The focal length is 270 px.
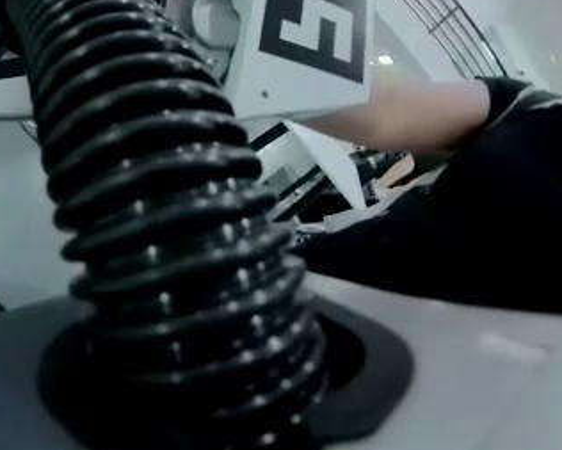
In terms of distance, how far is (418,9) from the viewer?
3716 millimetres

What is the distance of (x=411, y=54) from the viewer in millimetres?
4162

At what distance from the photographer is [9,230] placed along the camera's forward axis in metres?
0.648

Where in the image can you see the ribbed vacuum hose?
[157,198]

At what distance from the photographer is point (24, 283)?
653 millimetres

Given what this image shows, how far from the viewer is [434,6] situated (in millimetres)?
3655

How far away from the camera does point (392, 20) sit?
12.615 ft

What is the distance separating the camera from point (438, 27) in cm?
385.8

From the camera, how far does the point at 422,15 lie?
3.759 metres
